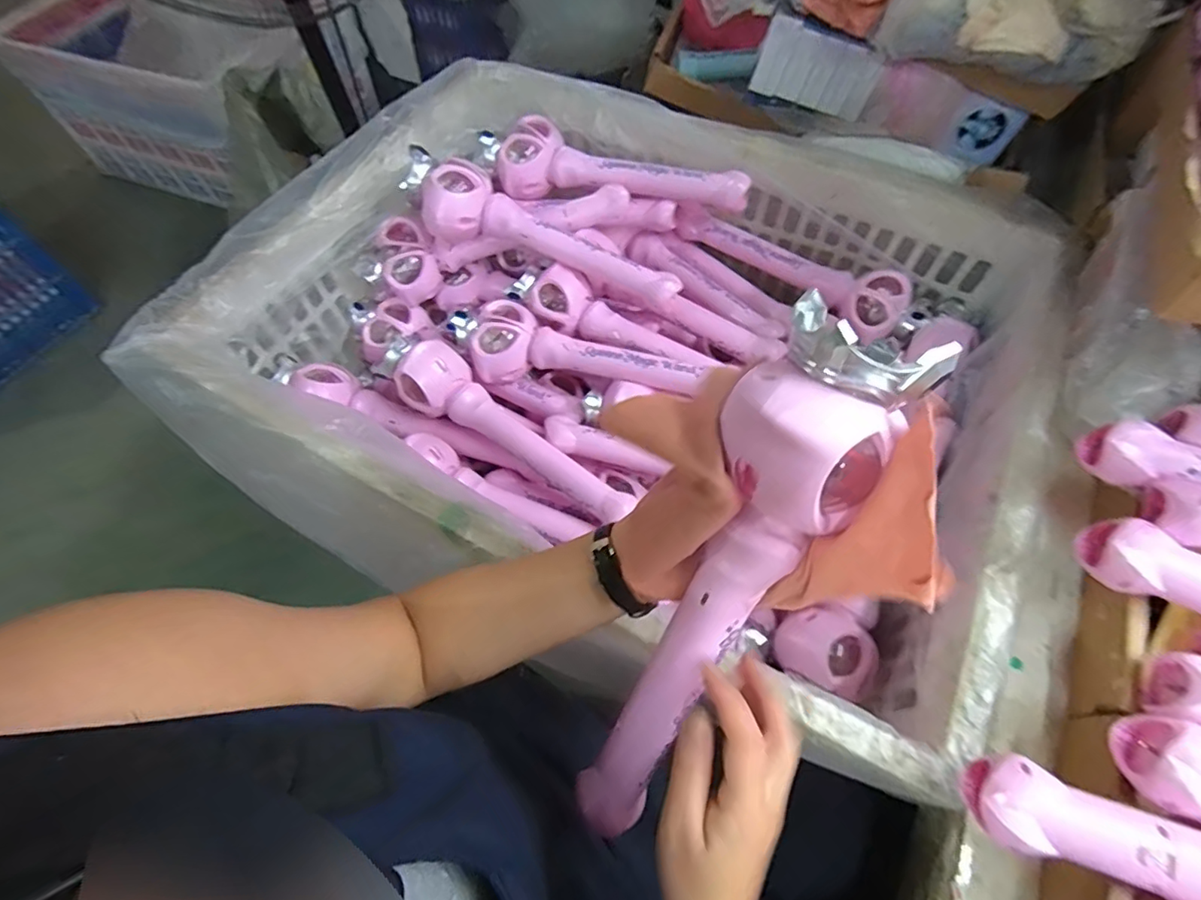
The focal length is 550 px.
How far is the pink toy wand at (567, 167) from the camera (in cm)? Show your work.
Endpoints: (497, 164), (750, 179)
Actual span ≈ 34.6 cm
Span in the image = √((750 − 497)² + (179 − 164)²) = 253 px
Depth = focal length × actual span / span in the image = 550 × 34.6 / 253 = 75.2 cm
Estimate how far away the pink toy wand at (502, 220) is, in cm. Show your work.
Endpoints: (423, 176), (658, 306)
Actual span ≈ 34.3 cm
Span in the image = √((658 − 423)² + (306 − 176)²) = 269 px
Depth = focal length × actual span / span in the image = 550 × 34.3 / 269 = 70.1 cm
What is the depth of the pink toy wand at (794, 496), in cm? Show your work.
Endpoints: (888, 344), (578, 805)
Actual span ≈ 31.2 cm
Span in the image = √((888 − 578)² + (805 − 344)²) = 556 px
Depth = focal length × actual span / span in the image = 550 × 31.2 / 556 = 30.9 cm
